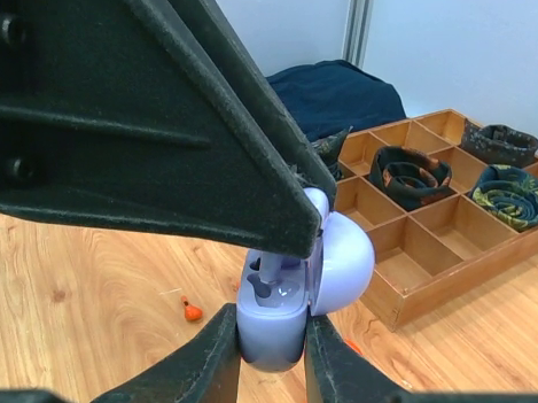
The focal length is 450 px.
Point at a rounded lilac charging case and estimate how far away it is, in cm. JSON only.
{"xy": [285, 289], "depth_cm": 12.4}
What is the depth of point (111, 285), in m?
0.44
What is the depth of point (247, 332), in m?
0.12
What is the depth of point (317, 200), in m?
0.12
